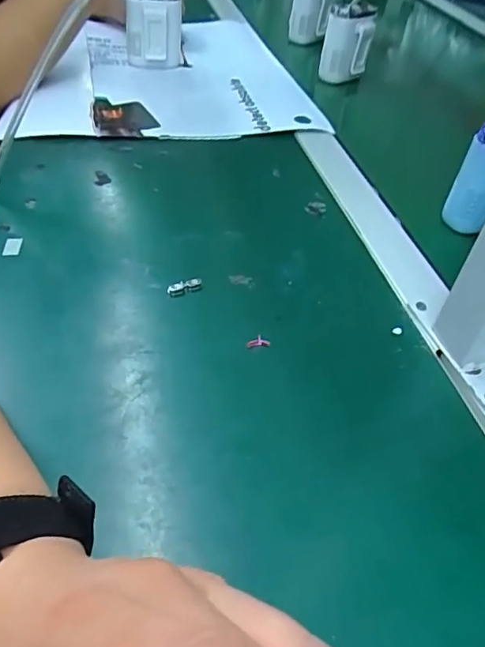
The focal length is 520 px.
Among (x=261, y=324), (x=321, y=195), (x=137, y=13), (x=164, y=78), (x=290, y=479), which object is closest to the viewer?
(x=290, y=479)

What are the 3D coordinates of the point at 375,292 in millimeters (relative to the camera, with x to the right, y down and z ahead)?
(95, -21, 381)

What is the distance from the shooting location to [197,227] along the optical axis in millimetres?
433

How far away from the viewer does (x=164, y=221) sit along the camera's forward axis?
43.4 centimetres

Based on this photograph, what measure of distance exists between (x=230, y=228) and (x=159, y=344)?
0.462 ft

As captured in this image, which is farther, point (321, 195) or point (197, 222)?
point (321, 195)

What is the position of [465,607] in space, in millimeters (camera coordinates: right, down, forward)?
(100, 127, 231)

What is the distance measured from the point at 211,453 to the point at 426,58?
1241 millimetres

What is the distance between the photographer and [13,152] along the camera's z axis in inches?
19.21

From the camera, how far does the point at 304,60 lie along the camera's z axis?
819 millimetres

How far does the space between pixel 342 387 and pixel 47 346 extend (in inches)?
7.32

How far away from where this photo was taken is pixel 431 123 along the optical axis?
135.4 cm

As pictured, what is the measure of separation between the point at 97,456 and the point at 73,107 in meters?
0.51

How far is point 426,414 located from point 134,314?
0.20 m

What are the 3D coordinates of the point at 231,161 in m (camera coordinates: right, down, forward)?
(-0.011, -0.158, 0.521)

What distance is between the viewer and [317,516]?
0.853 ft

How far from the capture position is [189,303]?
14.38 inches

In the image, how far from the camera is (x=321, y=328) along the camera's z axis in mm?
357

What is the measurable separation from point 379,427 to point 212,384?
0.10 metres

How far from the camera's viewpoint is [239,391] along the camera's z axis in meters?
0.31

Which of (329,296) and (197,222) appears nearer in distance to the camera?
(329,296)

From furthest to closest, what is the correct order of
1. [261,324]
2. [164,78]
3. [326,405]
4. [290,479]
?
[164,78] > [261,324] > [326,405] > [290,479]

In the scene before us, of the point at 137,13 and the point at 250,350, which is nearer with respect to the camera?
the point at 250,350
